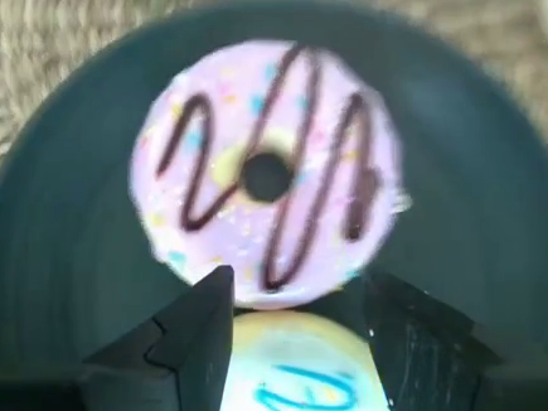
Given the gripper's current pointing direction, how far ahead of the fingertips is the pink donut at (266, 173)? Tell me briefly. Looks like 26 mm.
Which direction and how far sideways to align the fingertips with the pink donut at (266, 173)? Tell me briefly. From here, 10 mm to the left.
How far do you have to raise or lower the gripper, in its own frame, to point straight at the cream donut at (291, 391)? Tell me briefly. Should be 31 mm down.
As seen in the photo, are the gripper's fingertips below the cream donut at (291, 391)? No.
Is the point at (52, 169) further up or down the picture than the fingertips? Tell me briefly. The point at (52, 169) is further up in the picture.
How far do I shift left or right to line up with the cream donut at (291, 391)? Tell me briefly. Maybe 3 mm to the left.
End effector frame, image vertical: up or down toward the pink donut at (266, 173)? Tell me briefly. Direction: up.
